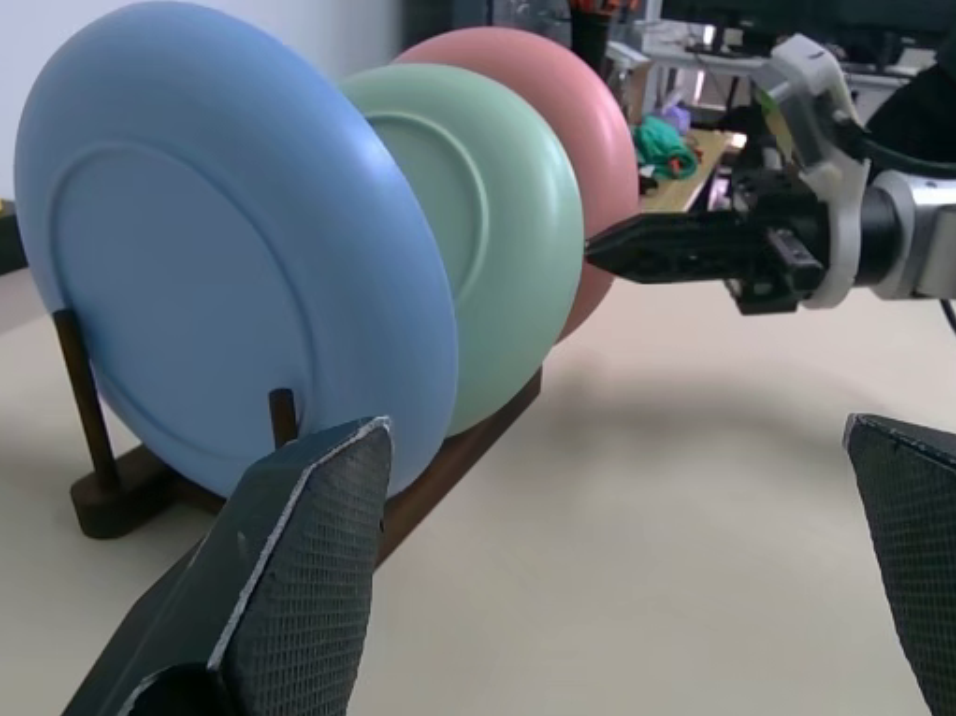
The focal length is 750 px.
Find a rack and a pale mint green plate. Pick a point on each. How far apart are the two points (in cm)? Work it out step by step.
Rack: pixel (126, 490), depth ~ 28.9 cm
Pale mint green plate: pixel (487, 169), depth ~ 26.6 cm
Offset across the image ~ 18.7 cm
Depth offset = 28.9 - 26.6 = 2.3 cm
Distance = sqrt(offset across the image**2 + depth offset**2) = sqrt(18.7**2 + 2.3**2) = 18.8 cm
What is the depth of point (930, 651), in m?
0.080
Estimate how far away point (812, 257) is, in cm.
32.4
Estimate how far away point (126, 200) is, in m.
0.222
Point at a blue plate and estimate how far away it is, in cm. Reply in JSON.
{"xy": [225, 223], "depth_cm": 21.0}
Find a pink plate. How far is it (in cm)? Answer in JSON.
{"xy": [521, 60], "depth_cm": 34.2}
